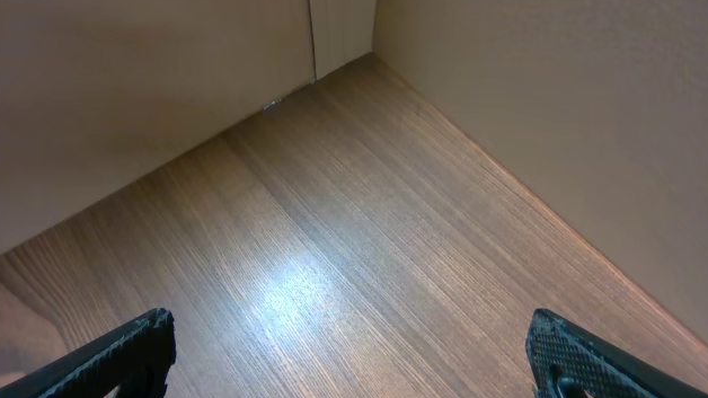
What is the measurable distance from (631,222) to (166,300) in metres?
0.531

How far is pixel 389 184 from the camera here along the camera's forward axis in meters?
0.502

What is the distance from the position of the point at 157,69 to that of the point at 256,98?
0.501 ft

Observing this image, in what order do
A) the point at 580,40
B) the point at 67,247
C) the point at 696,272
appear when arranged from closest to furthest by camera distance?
the point at 580,40
the point at 696,272
the point at 67,247

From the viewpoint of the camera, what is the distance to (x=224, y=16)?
0.430 meters

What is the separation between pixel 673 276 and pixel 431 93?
0.373 m

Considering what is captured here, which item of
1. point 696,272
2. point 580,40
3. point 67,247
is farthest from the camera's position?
point 67,247

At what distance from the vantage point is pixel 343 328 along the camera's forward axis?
0.411 metres

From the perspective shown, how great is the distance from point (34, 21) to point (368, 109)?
39.2cm

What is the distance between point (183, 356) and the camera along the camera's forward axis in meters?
0.395

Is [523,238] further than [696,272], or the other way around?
[523,238]

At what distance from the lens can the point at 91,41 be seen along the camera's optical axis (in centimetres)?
35.9

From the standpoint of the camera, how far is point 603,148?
0.374 meters

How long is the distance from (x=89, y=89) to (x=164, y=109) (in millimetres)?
85

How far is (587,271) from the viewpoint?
0.443 metres

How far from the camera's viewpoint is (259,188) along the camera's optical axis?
49.9cm

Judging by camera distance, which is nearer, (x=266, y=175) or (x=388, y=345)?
(x=388, y=345)

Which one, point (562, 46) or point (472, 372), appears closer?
point (562, 46)

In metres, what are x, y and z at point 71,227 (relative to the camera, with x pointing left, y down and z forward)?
(0.366, 0.037, 0.470)

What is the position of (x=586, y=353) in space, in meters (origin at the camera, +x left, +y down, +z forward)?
(-0.046, 0.031, 0.072)

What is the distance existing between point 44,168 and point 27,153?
1.02 inches

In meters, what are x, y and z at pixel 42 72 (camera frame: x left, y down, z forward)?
(0.301, -0.122, 0.350)

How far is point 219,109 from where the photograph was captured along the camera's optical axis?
1.705 feet
